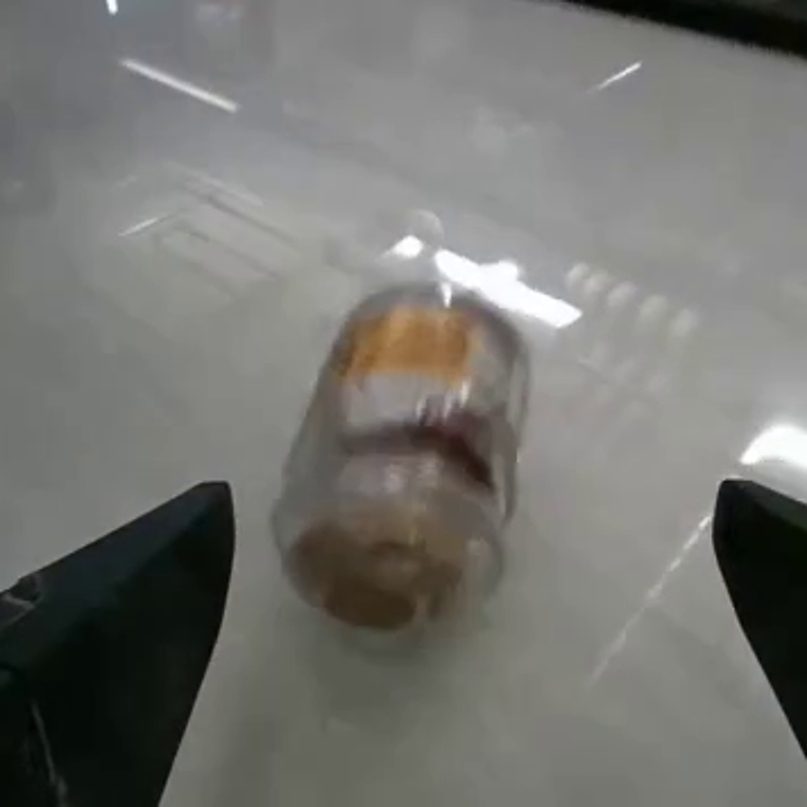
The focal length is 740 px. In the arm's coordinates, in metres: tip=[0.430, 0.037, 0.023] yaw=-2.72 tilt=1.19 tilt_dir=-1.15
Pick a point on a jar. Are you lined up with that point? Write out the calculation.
Jar: pixel (406, 454)
Where the gripper would land if lowered vertically: (478, 649)
Error right in the picture: about -0.013 m
Error up in the picture: about 0.011 m
Picture right, in the arm's axes = (cos(yaw), sin(yaw)) = (cos(-2.72), sin(-2.72)) = (-0.912, -0.409)
Picture up, in the arm's axes = (-sin(yaw), cos(yaw)) = (0.409, -0.912)
Move = error right * picture right + error up * picture up = -0.013 * (-0.912, -0.409) + 0.011 * (0.409, -0.912) = (0.016, -0.005) m
New position = tip + move = (0.430, 0.037) + (0.016, -0.005) = (0.446, 0.032) m
Length of the move = sqrt(0.016^2 + (-0.005)^2) = 0.017 m
Lined up (within 0.02 m)? 0.017 < 0.02, so yes
